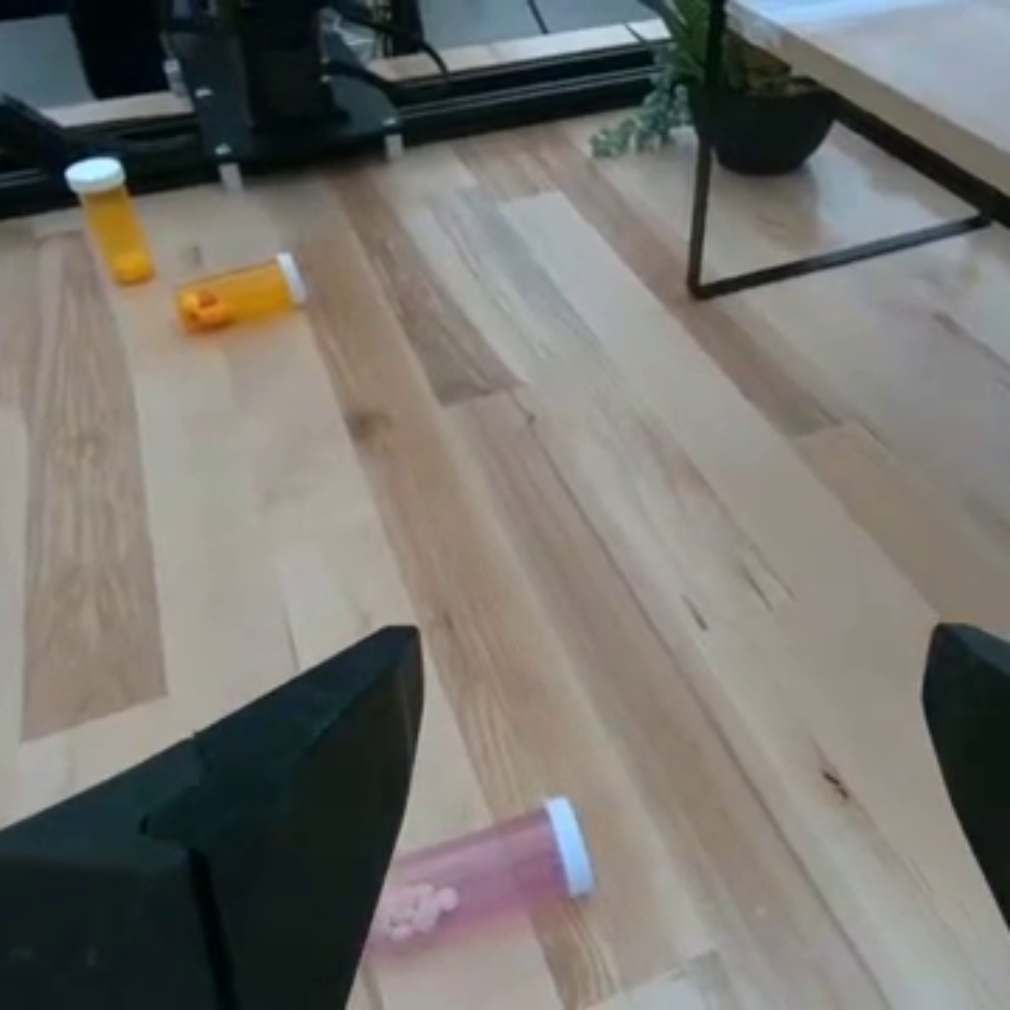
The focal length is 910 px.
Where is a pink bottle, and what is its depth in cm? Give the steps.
Location: (509, 868)
Opposite edges: (457, 840), (485, 922)
Apparent size = sqrt((485 - 457)^2 + (922 - 840)^2) = 87 px
Physical size ≈ 2.4 cm
Distance from the camera = focal length * physical size / apparent size = 910 * 2.4 / 87 = 25.1 cm
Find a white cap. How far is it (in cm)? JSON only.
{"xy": [570, 845], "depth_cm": 24.7}
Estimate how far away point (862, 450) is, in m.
0.40
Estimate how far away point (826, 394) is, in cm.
42.6
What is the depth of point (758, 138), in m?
0.57
